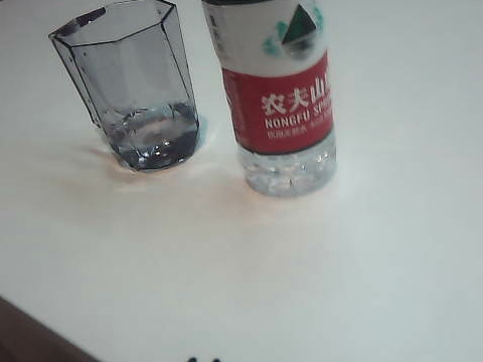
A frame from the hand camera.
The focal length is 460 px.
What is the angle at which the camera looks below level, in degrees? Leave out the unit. 37
